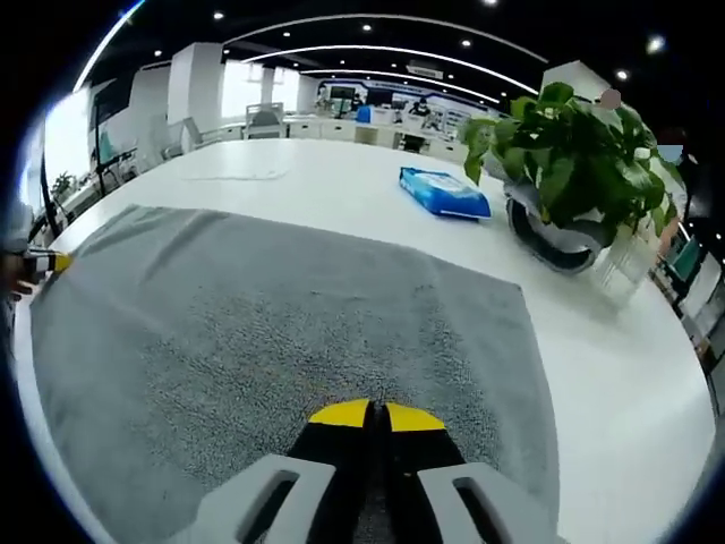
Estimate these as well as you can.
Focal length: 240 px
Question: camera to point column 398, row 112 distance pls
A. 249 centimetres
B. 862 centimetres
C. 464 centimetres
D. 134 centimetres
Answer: A.

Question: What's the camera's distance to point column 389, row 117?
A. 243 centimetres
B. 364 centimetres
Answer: A.

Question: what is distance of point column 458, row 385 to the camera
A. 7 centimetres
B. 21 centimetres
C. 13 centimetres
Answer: C.

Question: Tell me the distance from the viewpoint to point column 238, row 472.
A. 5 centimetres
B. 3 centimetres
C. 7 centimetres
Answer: C.

